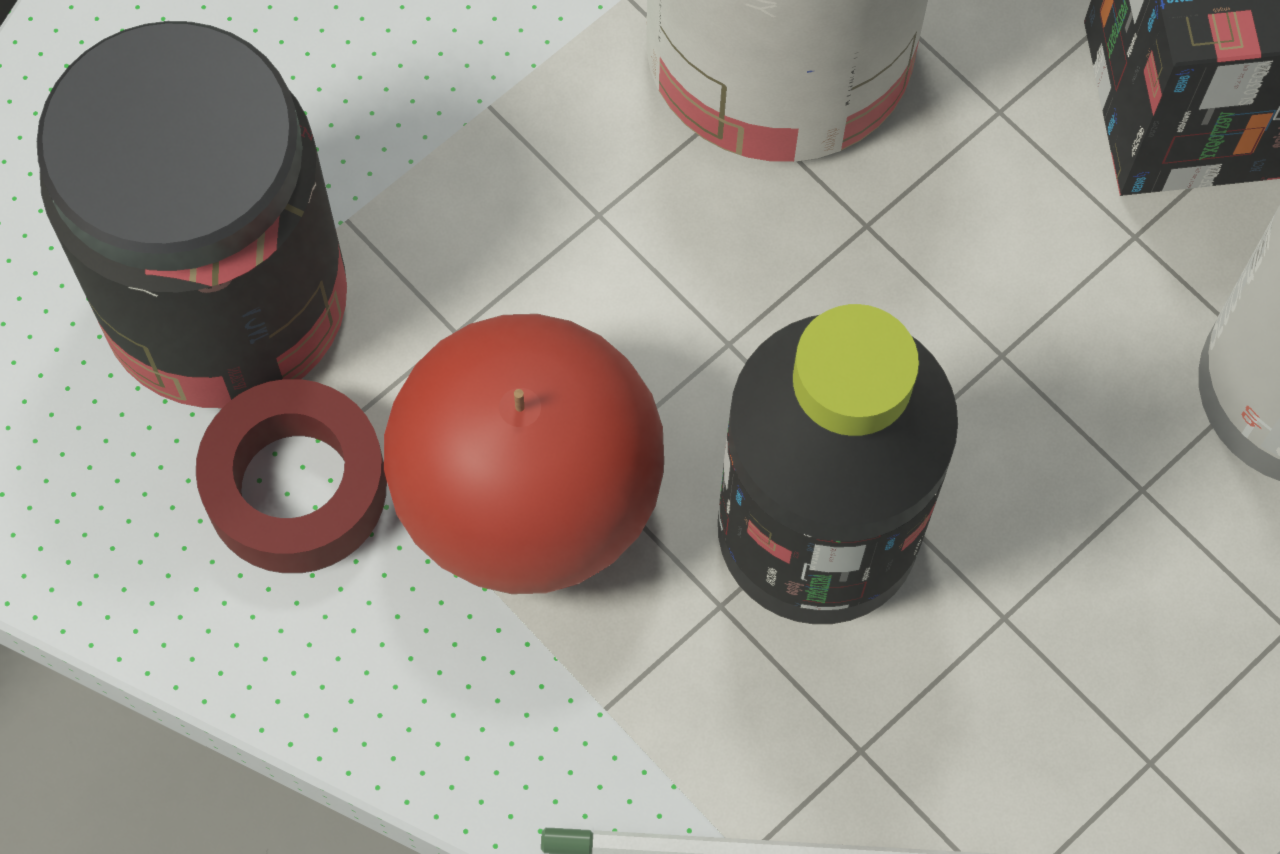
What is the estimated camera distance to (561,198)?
31.16 inches

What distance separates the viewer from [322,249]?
72.1 centimetres

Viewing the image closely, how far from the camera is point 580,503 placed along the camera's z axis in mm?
691

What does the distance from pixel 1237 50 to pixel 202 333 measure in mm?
297

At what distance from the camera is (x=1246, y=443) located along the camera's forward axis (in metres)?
0.753

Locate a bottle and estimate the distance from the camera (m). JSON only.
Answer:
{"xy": [833, 464], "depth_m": 0.649}

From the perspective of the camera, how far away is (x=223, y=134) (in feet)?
2.214

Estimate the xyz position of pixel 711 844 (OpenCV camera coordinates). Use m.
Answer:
(0.020, 0.116, 0.715)

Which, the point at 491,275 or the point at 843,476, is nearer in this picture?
the point at 843,476

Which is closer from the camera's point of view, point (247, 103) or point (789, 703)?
point (247, 103)

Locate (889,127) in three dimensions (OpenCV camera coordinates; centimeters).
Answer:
(7.7, -9.3, 80.1)

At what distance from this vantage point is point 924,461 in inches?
25.91

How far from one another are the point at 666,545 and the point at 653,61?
0.151 m

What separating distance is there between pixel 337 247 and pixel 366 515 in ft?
0.257

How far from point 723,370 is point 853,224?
0.206ft

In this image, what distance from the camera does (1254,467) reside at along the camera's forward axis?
0.761 meters

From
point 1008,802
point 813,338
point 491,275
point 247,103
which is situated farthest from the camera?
point 491,275

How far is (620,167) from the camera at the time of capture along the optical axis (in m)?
0.795
